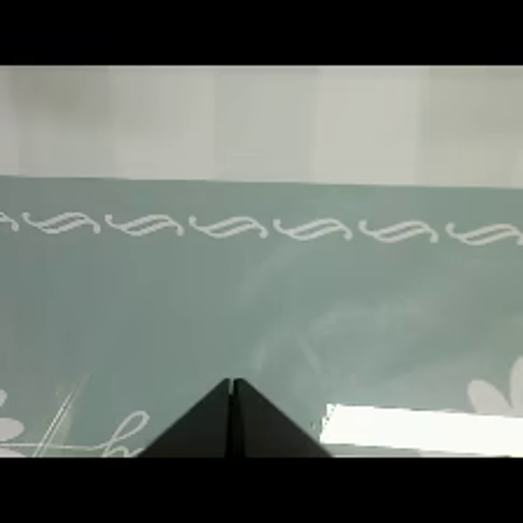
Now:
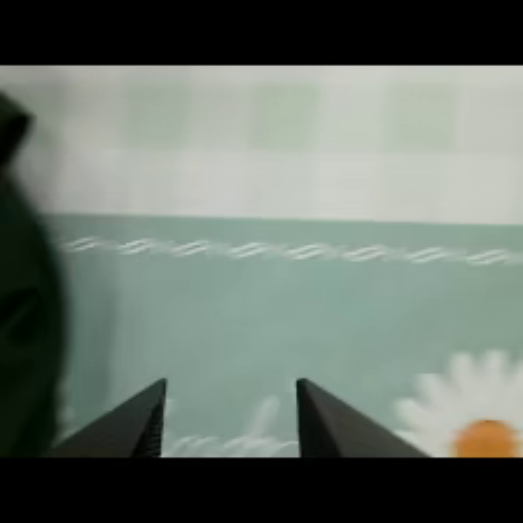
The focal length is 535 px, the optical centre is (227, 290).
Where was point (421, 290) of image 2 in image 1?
[483, 286]
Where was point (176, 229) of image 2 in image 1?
[145, 202]
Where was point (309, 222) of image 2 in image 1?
[338, 194]
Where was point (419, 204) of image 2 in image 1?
[501, 168]
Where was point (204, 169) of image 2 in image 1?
[182, 110]
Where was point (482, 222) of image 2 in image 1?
out of view
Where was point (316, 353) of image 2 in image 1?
[337, 360]
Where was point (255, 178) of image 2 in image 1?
[261, 126]
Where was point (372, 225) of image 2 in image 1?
[428, 198]
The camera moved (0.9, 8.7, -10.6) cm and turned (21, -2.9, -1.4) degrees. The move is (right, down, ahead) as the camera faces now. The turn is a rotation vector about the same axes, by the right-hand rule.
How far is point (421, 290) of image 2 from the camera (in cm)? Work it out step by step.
Same point in image 1: (483, 286)
Lens distortion: small
Without the rotation = (483, 286) rotated by (-21, 2.9, 1.4) degrees = (535, 501)
Shift in y = 501 - 290 = 211 px
Pixels from centre = 501 - 290 = 211 px
Depth = (focal length · move down - pixels from centre · move ahead) / shift = (535 · 8.7 - 211 · (-10.6)) / 211 = (4654.5 - (-2236.6)) / 211 = 6891.1 / 211 = 32.7 cm
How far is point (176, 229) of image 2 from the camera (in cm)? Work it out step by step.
Same point in image 1: (145, 202)
Lens distortion: small
Without the rotation = (145, 202) rotated by (-21, 2.9, 1.4) degrees = (172, 399)
Shift in y = 399 - 229 = 170 px
Pixels from centre = 399 - 290 = 109 px
Depth = (focal length · move down - pixels from centre · move ahead) / shift = (535 · 8.7 - 109 · (-10.6)) / 170 = (4654.5 - (-1155.4)) / 170 = 5809.9 / 170 = 34.2 cm
